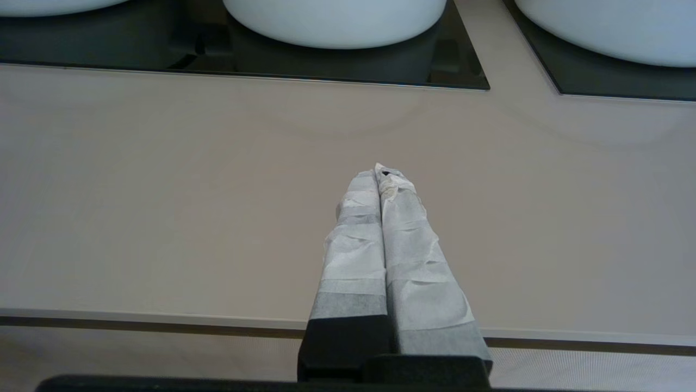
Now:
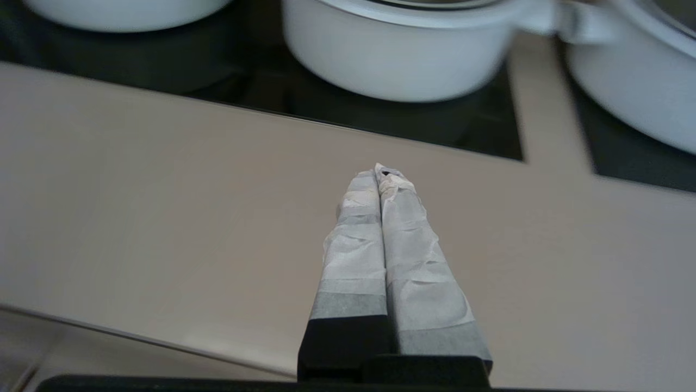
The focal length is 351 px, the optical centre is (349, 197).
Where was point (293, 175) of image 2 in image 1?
[250, 125]
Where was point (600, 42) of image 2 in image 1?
out of view
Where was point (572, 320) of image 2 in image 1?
[565, 222]
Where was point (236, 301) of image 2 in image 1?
[198, 254]
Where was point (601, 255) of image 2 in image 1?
[581, 160]
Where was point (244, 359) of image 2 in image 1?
[215, 311]
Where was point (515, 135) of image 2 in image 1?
[474, 67]
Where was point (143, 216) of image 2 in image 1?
[80, 185]
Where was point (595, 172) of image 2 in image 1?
[558, 92]
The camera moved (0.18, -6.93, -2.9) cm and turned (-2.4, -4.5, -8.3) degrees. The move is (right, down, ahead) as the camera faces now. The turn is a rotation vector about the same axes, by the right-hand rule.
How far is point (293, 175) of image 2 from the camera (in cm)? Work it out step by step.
Match in image 1: (250, 125)
Lens distortion: small
With the camera's turn undone = (250, 125) rotated by (2.4, 4.5, 8.3) degrees = (291, 99)
Shift in y = 99 - 175 = -76 px
Pixels from centre = 99 - 197 = -98 px
Depth = (focal length * move down - pixels from centre * move ahead) / shift = (351 * (-6.93) - (-98) * (-2.9)) / (-76) = (-2432.43 - 284.2) / (-76) = -2716.63 / (-76) = 35.7 cm
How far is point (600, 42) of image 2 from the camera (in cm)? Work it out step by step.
Match in image 1: out of view, so can't triangulate
Depth by eye ≈ 42.9 cm
